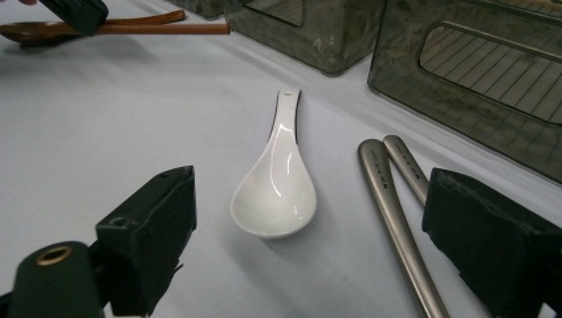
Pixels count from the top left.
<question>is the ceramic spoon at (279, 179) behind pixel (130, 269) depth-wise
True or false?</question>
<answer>True</answer>
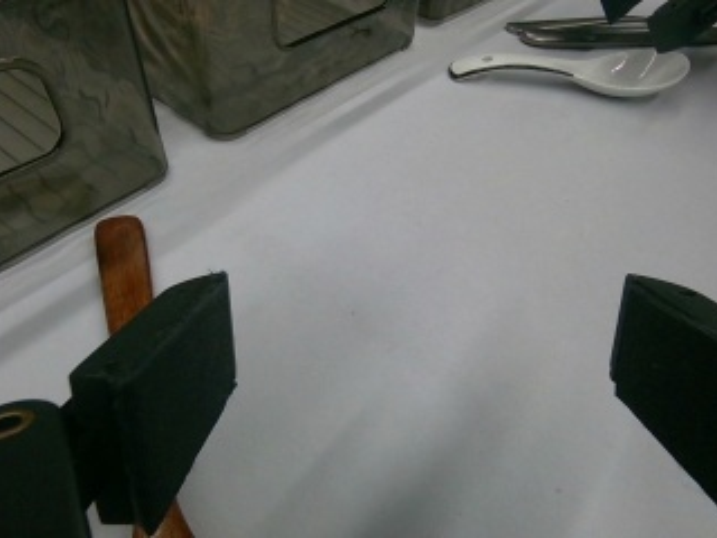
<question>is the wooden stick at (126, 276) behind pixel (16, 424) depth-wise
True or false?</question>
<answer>True</answer>
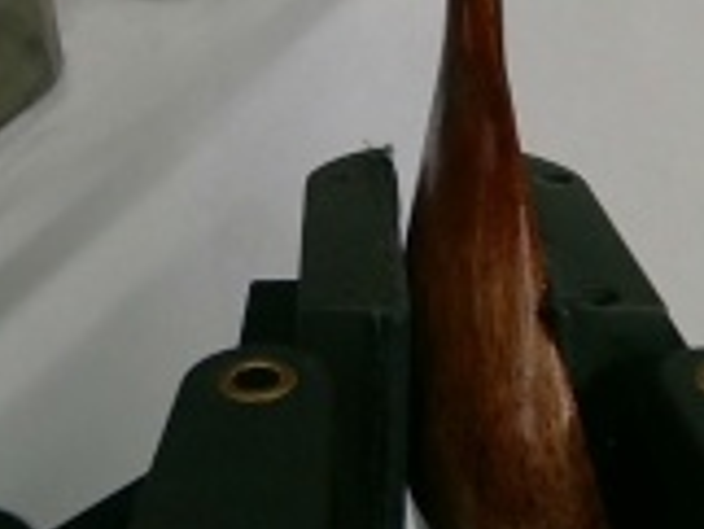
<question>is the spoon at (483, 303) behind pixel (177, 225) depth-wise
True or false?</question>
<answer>False</answer>
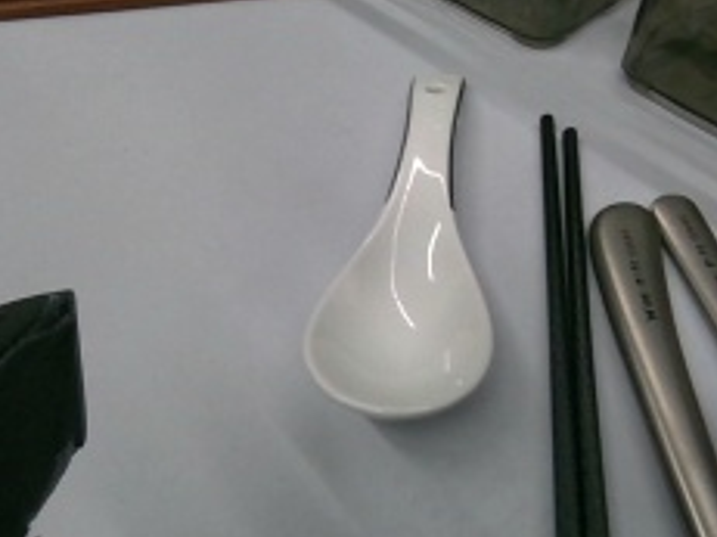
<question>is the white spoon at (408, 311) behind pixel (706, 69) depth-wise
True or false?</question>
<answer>False</answer>
